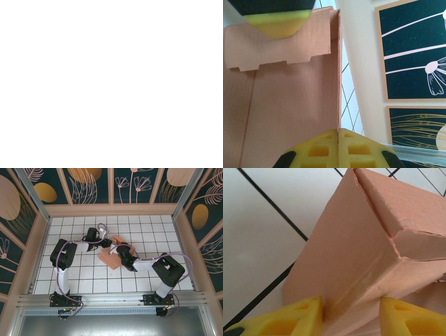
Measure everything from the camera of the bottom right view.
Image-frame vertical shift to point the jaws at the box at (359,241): up
